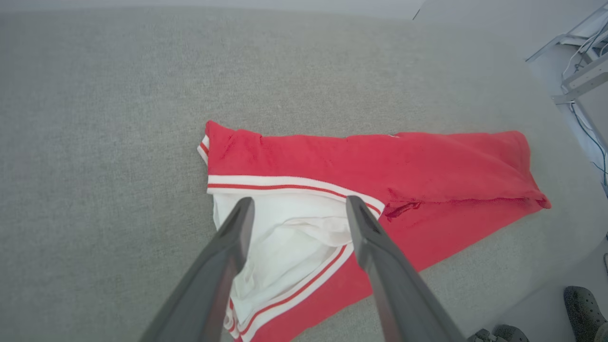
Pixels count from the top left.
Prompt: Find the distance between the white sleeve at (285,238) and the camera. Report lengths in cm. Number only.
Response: 20.8

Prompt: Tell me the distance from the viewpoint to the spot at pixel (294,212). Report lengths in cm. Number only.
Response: 21.3

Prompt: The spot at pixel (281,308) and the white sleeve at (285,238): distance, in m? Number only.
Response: 0.057

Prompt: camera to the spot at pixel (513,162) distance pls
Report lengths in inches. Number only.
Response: 12.4

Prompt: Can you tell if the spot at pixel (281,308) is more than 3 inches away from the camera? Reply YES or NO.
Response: YES

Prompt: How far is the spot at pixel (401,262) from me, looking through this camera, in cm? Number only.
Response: 6.9

